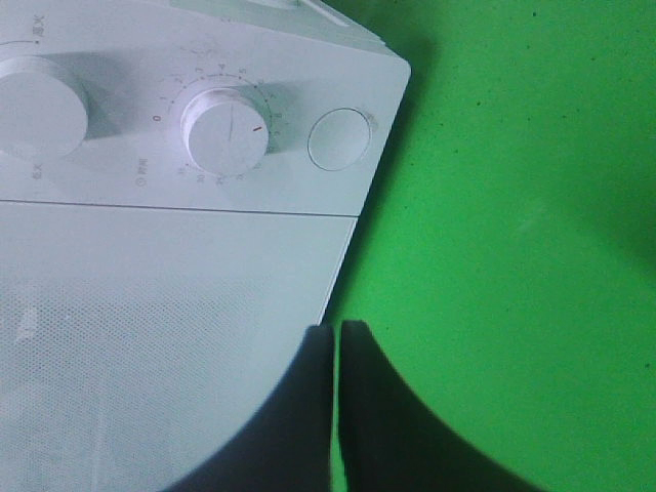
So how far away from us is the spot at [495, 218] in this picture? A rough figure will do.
0.23 metres
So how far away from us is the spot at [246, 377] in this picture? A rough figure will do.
0.34 metres
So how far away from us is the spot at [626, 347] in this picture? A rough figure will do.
0.18 metres
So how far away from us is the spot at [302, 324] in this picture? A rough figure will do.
0.34 metres
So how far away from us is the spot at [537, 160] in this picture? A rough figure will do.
0.21 metres
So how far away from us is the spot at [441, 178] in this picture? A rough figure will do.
0.26 metres
